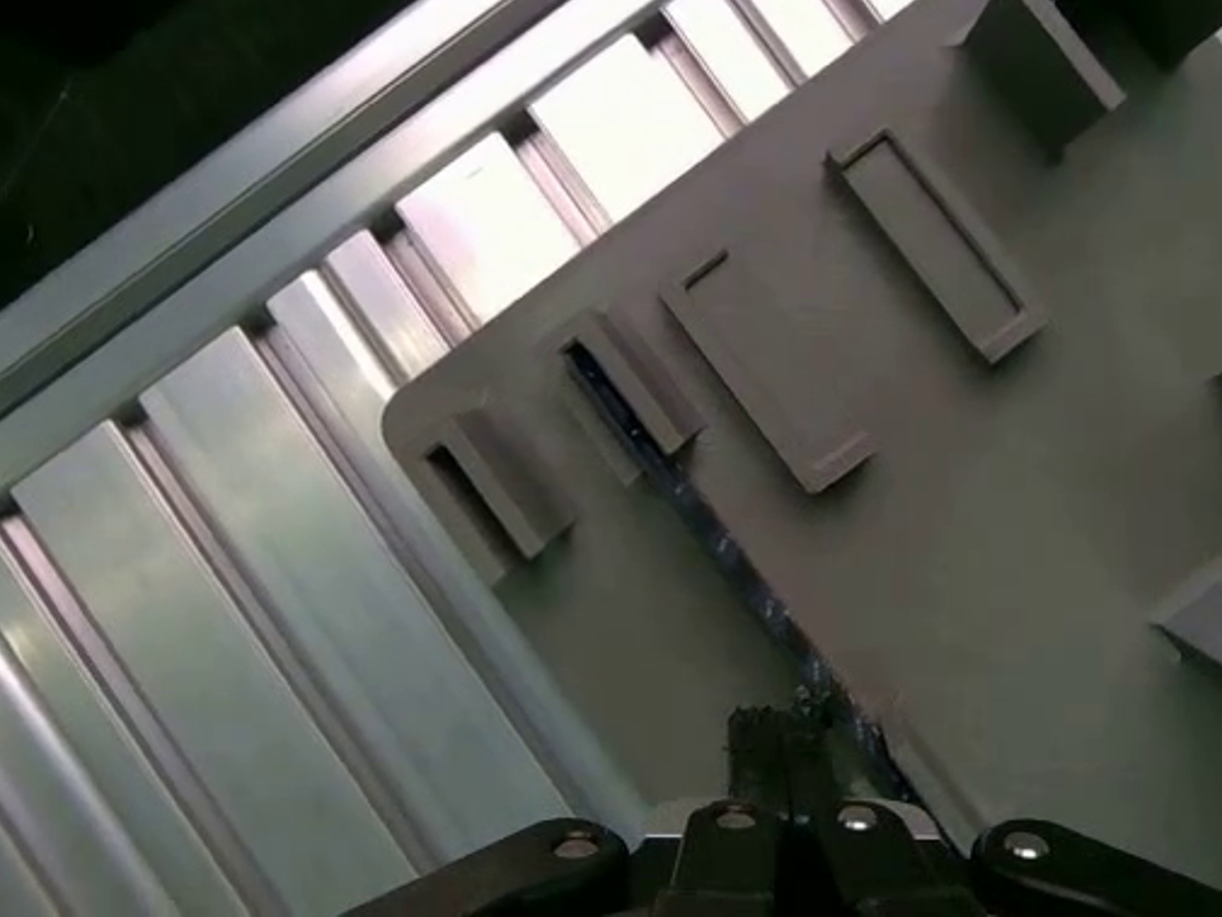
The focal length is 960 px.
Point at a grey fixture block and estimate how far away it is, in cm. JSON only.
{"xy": [777, 373], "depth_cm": 20.8}
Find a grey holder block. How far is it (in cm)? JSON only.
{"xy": [935, 228], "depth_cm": 20.7}
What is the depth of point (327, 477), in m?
0.229
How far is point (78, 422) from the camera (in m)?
0.232
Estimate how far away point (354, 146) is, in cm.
23.0
